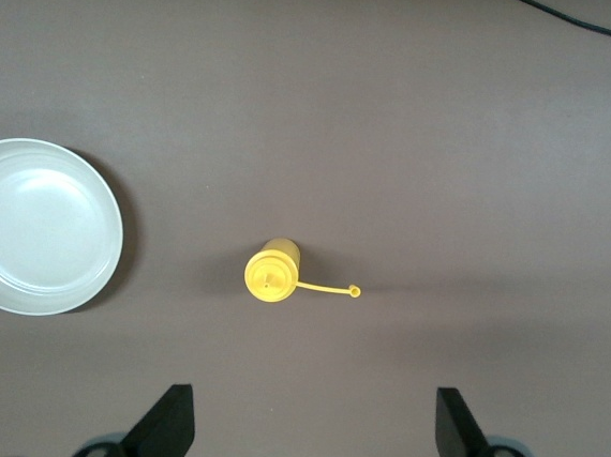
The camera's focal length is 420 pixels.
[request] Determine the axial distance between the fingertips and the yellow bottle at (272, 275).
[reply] Estimated 198 millimetres.
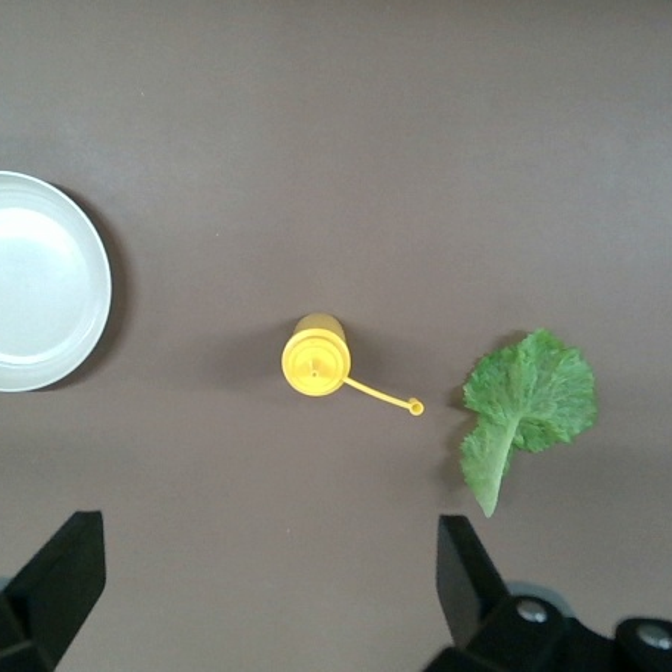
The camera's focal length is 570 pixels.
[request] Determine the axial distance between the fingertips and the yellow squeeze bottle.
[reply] Estimated 219 millimetres.
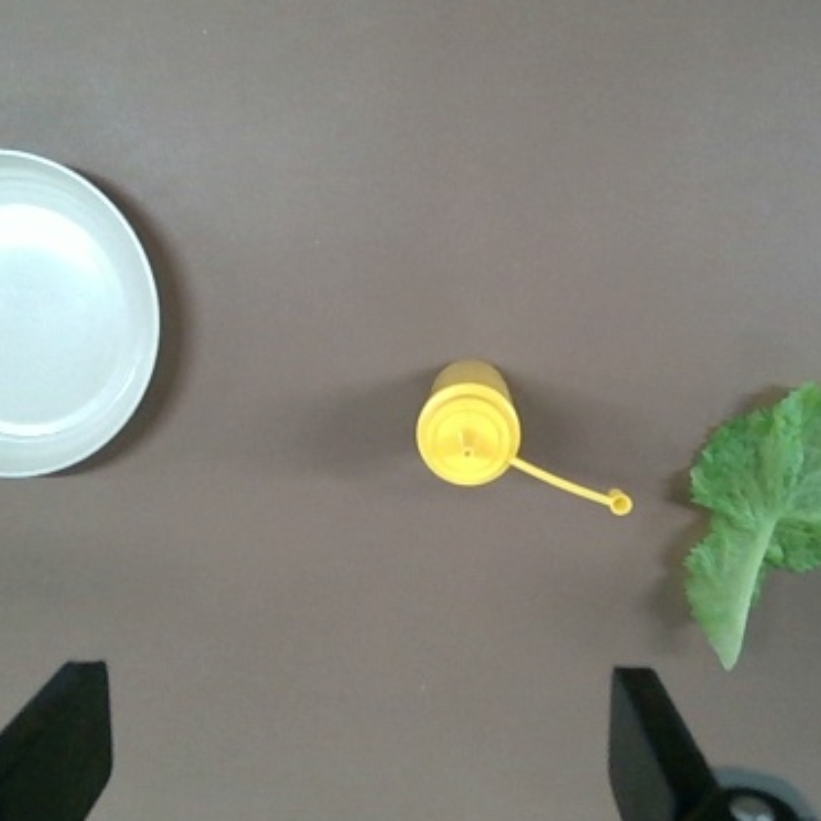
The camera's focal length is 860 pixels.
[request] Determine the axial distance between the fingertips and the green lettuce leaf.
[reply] Estimated 332 millimetres.
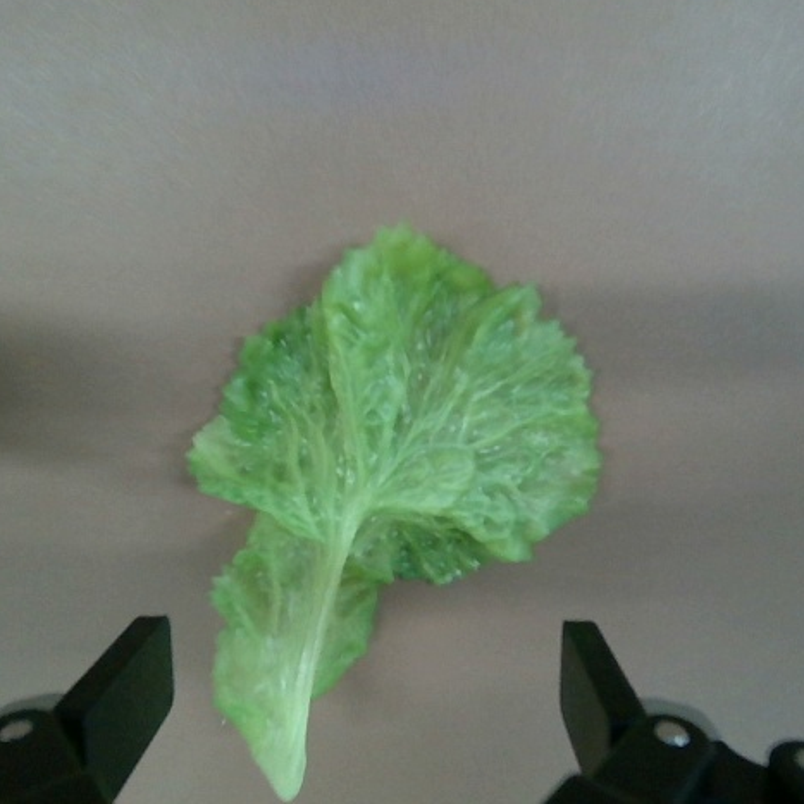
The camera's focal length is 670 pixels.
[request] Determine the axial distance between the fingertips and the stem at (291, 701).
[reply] Estimated 29 millimetres.
